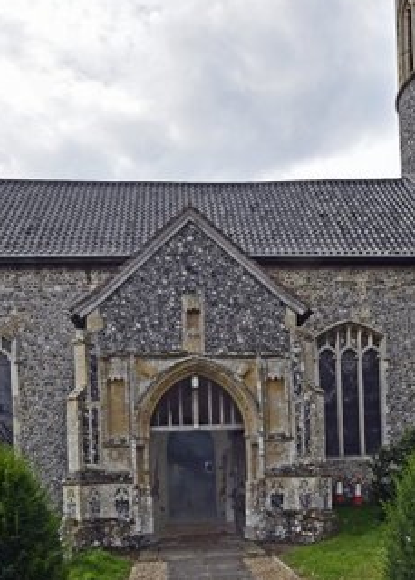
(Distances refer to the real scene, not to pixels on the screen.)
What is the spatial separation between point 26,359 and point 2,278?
247 cm

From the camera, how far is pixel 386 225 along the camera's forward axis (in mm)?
22956

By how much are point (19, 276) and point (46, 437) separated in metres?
4.77

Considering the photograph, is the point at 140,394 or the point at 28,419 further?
the point at 28,419

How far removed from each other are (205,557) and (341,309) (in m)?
9.59

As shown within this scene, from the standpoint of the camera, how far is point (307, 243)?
22.1m

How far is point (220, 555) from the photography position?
562 inches

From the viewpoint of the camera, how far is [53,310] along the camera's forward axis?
20603 millimetres

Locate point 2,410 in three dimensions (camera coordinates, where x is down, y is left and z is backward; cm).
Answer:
(354, 598, -2009)

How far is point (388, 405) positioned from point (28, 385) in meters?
10.7

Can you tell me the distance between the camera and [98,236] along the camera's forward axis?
2204cm

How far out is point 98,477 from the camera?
1527 centimetres

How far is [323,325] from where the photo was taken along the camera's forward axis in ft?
68.8

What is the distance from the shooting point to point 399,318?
2124cm

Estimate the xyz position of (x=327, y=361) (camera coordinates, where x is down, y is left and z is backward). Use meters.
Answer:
(2.21, -3.62, -21.07)

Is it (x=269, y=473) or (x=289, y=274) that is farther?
(x=289, y=274)

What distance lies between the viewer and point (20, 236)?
21.8 metres

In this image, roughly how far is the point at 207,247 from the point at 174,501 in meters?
12.7

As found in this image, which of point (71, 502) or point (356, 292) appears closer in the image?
point (71, 502)

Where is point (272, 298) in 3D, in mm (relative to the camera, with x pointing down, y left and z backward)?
(248, -1550, -16831)

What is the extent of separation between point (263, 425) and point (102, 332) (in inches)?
170
